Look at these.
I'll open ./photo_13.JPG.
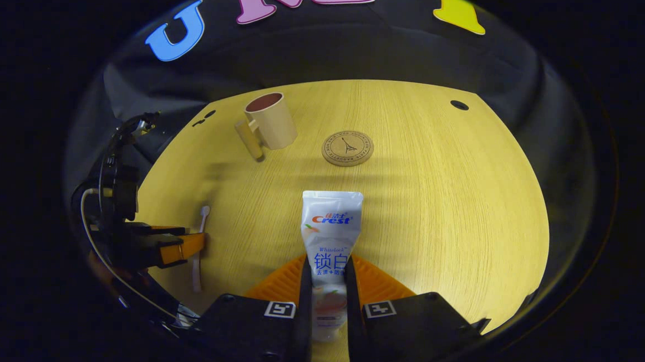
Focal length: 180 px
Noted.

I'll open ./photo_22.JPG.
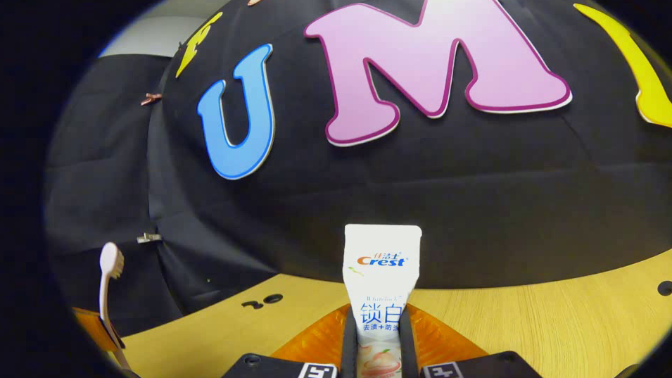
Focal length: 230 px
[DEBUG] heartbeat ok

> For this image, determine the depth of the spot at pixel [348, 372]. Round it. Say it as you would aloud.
Six centimetres.
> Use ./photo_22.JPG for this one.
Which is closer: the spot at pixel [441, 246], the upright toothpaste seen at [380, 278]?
The upright toothpaste seen at [380, 278].
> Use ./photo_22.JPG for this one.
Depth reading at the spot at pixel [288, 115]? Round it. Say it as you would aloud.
Thirty-eight centimetres.
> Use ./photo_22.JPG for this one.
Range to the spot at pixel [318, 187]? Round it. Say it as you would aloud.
Thirty-nine centimetres.
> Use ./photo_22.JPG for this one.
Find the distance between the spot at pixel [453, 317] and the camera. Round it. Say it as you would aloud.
Twenty-five centimetres.
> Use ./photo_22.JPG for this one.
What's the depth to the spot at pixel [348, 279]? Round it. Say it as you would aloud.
Twelve centimetres.
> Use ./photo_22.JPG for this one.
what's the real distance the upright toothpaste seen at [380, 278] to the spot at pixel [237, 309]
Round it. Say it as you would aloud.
Forty-six centimetres.
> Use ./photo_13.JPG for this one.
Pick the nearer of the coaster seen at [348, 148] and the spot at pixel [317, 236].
The spot at pixel [317, 236].
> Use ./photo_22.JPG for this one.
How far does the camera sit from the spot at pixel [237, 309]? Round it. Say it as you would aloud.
Forty-one centimetres.
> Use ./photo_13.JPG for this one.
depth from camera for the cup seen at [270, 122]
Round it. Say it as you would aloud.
Twenty-nine centimetres.
